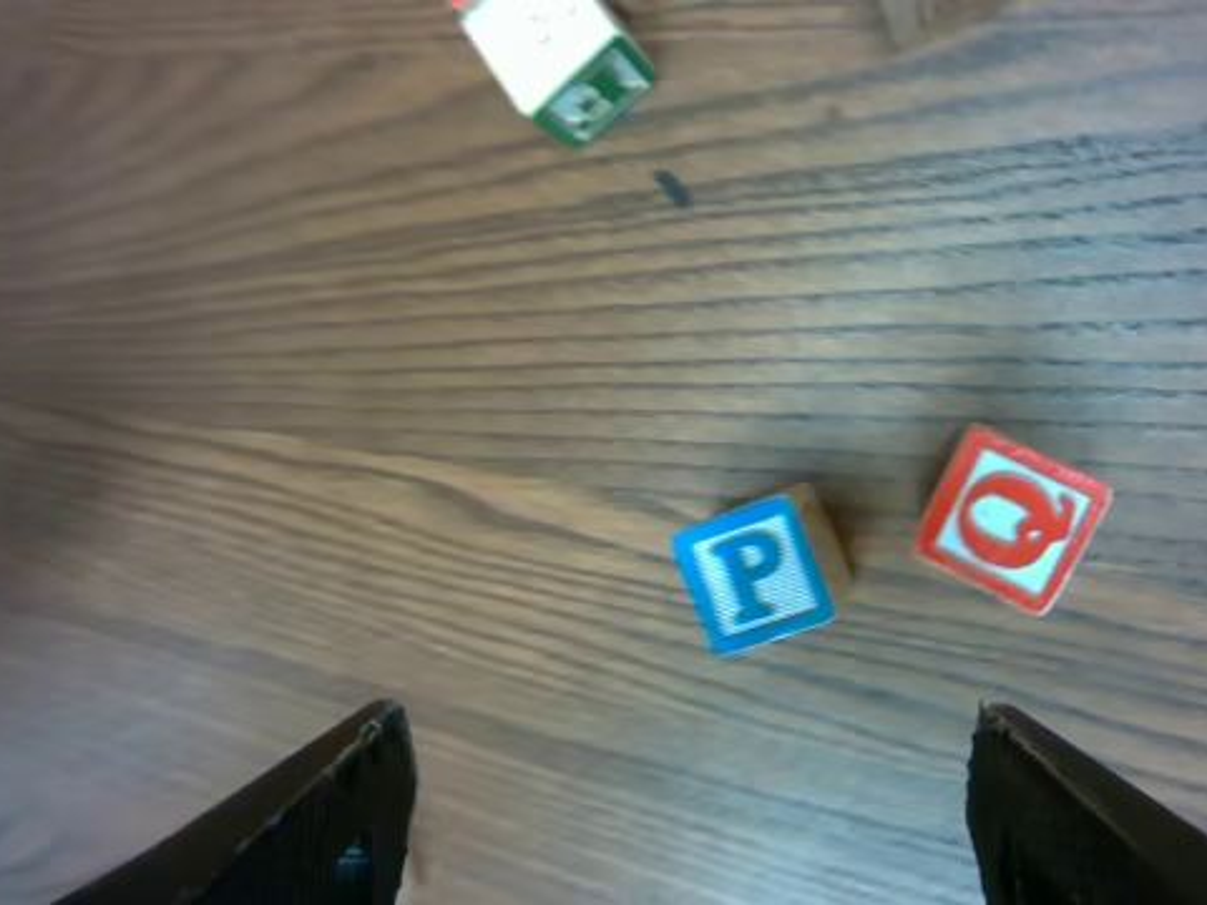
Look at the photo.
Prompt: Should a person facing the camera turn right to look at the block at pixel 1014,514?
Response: No.

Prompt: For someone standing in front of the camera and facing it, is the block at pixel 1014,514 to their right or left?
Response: Left.

